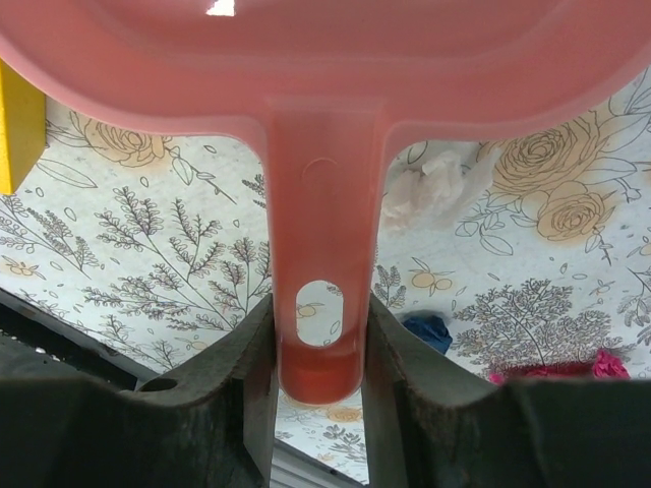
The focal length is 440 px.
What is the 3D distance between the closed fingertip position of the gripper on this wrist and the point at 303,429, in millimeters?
238

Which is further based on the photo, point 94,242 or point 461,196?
point 94,242

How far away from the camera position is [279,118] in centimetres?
9.2

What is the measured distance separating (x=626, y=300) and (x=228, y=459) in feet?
0.775

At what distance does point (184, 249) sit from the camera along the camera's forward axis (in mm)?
187

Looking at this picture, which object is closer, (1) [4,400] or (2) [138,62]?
(1) [4,400]

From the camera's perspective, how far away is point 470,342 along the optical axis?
0.253 meters

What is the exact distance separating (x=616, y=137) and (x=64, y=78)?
0.544ft

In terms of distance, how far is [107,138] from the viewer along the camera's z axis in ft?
0.478

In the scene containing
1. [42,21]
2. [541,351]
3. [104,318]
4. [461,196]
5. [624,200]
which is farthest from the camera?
[541,351]

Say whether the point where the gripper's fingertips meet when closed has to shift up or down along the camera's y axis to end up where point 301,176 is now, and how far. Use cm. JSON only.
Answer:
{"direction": "up", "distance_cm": 3.5}

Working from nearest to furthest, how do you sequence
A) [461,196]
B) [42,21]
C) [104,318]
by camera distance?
[42,21], [461,196], [104,318]

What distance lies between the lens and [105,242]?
0.182m

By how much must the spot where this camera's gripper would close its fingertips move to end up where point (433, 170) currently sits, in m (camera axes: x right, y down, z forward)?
(0.039, -0.045, 0.001)

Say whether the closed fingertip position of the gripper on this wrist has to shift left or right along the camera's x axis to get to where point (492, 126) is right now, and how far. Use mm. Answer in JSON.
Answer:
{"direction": "right", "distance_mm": 37}

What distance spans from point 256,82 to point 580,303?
207mm

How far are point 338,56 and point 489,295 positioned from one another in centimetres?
15.9

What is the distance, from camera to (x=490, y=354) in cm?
26.4

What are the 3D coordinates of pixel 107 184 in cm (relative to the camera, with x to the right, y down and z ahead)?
(-8.0, -2.2, 16.0)

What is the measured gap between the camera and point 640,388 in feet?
0.111

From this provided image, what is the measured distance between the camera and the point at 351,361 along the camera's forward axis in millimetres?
124

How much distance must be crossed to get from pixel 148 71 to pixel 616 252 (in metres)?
0.202

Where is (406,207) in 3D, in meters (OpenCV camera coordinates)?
(0.029, -0.013, 0.160)

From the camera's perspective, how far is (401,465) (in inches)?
2.37

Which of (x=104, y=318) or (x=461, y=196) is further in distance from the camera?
(x=104, y=318)

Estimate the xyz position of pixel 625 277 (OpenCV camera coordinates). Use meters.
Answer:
(0.144, 0.016, 0.211)

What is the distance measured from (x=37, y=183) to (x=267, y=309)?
0.104 meters
